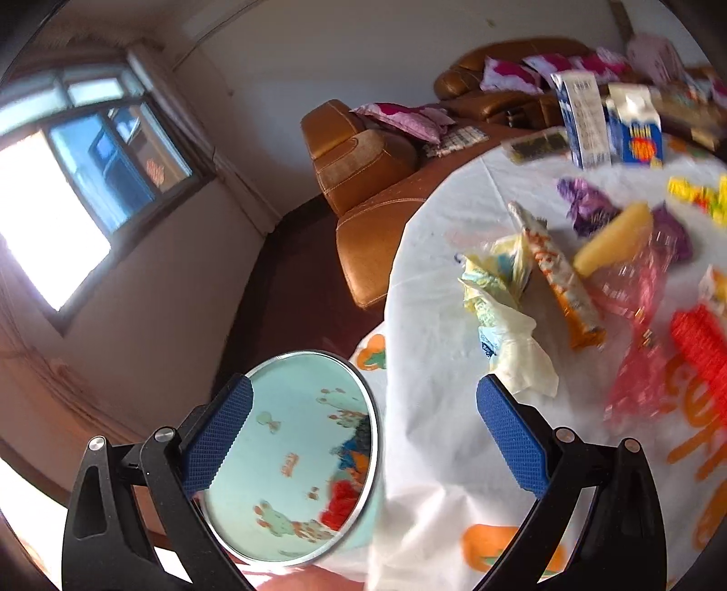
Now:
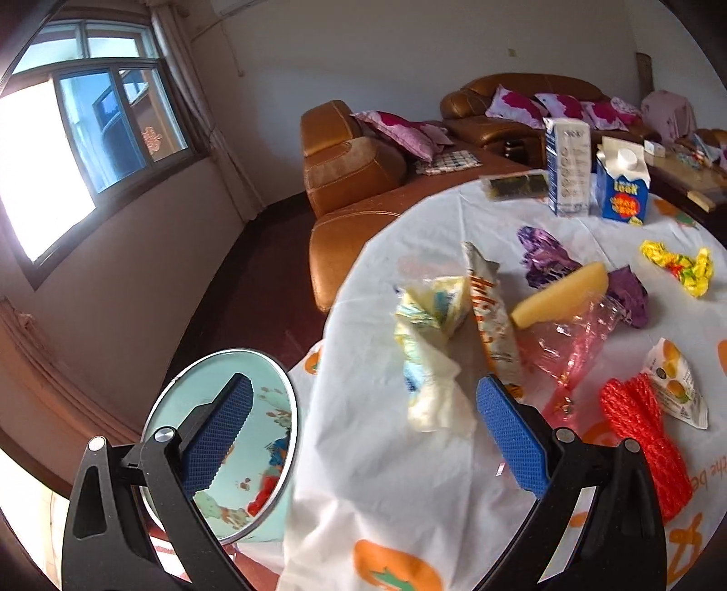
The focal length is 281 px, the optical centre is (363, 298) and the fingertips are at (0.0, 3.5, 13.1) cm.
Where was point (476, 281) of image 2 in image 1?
[533, 237]
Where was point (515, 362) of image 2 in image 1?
[591, 308]
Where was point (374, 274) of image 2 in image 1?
[423, 251]
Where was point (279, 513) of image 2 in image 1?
[368, 518]
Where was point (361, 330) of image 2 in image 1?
[425, 307]
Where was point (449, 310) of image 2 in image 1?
[513, 270]
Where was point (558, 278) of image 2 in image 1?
[605, 224]
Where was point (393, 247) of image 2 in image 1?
[436, 223]
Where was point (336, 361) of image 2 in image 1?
[407, 344]
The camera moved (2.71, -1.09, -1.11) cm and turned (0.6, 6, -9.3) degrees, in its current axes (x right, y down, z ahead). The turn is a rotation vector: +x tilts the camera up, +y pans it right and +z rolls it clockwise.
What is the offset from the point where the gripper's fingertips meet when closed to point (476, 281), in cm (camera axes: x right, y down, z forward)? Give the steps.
Same point in image 1: (533, 237)
Lens distortion: too large to triangulate
Depth ≈ 17.3 cm
Right of the camera ≈ 7.4 cm
Down from the camera ≈ -1.1 cm
From the fingertips = (right, down, depth) - fingertips = (7.4, -1.1, 17.3) - (0.0, 3.5, 13.1) = (7.4, -4.6, 4.2) cm
Would closing now pinch that exact spot? no
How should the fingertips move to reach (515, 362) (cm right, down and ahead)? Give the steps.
Same point in image 1: (591, 308)
Lens distortion: too large to triangulate
Depth ≈ 15.6 cm
Right of the camera ≈ 9.6 cm
Down from the camera ≈ 4.0 cm
From the fingertips = (right, down, depth) - fingertips = (9.6, 4.0, 15.6) - (0.0, 3.5, 13.1) = (9.6, 0.5, 2.5) cm
Would closing now pinch that exact spot? no
